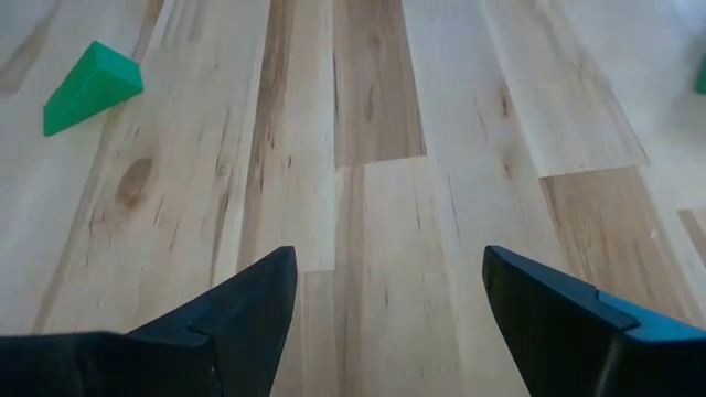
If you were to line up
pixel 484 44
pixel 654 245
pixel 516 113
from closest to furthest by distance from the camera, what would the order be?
pixel 654 245, pixel 516 113, pixel 484 44

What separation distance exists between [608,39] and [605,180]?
3.31 inches

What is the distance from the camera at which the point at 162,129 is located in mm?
203

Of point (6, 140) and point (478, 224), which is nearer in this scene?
point (478, 224)

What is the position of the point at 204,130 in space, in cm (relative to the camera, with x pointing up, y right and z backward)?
(3.8, -8.5, -19.7)

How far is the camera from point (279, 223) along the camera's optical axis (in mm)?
161

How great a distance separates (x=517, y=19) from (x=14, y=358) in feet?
0.759

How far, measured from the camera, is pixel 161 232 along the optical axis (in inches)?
6.70

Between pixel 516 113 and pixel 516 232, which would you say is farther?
pixel 516 113

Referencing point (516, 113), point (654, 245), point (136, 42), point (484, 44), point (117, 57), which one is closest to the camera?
point (654, 245)

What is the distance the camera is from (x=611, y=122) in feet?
0.511

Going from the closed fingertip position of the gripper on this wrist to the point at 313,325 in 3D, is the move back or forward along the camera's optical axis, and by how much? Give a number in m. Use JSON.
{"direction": "forward", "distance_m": 0.028}

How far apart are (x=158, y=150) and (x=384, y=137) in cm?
12.5

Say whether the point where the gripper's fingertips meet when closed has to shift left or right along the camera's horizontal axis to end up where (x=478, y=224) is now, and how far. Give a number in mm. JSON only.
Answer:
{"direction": "right", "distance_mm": 37}

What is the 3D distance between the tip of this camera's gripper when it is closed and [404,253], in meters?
0.036

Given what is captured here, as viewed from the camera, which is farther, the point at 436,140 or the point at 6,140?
the point at 6,140

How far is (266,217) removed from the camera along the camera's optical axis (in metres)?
0.164

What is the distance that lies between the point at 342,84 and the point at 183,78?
0.104m

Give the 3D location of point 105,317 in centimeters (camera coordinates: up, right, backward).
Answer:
(-5.1, -11.1, -15.4)

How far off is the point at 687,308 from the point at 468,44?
150mm

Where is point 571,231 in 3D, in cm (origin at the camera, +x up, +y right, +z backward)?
(-1.2, 8.1, -13.7)

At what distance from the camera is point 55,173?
0.661 feet

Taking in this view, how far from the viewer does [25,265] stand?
0.175 metres

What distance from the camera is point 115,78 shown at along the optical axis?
0.692 ft

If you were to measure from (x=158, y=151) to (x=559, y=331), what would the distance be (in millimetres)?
202

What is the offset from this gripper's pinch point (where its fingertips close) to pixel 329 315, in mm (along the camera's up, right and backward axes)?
(-26, -22, -29)

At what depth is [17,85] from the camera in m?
0.249
